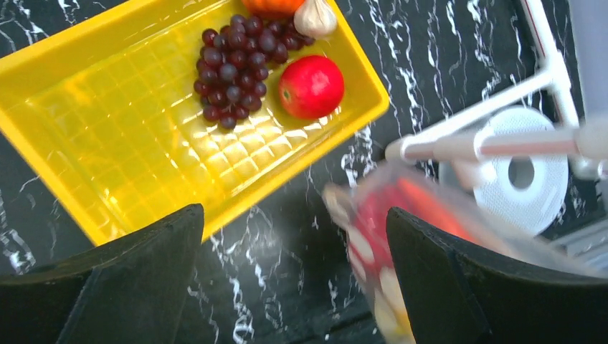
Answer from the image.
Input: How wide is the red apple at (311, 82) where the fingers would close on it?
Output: About 0.079 m.
